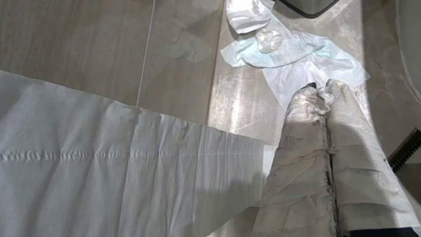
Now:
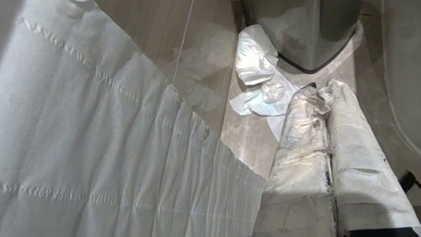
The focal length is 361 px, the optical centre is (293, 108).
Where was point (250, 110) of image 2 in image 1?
[243, 61]
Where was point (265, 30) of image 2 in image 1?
out of view
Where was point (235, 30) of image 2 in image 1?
out of view
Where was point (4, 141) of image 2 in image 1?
out of view
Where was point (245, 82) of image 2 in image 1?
[237, 30]
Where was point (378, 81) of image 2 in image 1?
[388, 27]
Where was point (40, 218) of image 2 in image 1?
out of view
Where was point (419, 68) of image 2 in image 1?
out of view
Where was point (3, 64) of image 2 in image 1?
out of view
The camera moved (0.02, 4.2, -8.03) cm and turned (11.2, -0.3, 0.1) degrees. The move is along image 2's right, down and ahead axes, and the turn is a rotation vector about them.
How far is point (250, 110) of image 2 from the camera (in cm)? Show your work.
Match in image 1: (243, 61)
Lens distortion: small
Corrected for the turn = (243, 61) rotated by (-11.2, 0.3, -0.1) degrees = (245, 132)
Parallax in y = 132 - 110 = 22 px
Pixels from centre = 132 - 108 = 24 px
Depth = (focal length × move down - pixels from centre × move ahead) / parallax = (361 × 4.2 - 24 × (-8.03)) / 22 = (1516.2 - (-192.72)) / 22 = 1708.92 / 22 = 77.7 cm
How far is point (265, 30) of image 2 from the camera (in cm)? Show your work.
Match in image 1: out of view, so can't triangulate
Depth ≈ 76.5 cm
